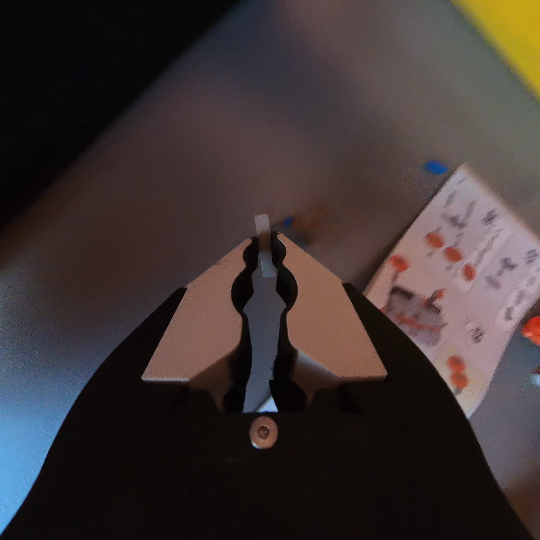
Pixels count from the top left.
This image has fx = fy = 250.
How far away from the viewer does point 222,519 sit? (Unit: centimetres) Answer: 4.1 centimetres.
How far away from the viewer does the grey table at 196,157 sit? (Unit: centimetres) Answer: 17.8 centimetres.
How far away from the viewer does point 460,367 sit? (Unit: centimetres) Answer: 19.2 centimetres.
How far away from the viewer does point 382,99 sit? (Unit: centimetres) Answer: 19.1 centimetres.
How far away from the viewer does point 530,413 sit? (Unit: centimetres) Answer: 21.9 centimetres.
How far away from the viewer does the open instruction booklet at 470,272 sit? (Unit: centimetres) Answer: 20.3 centimetres.
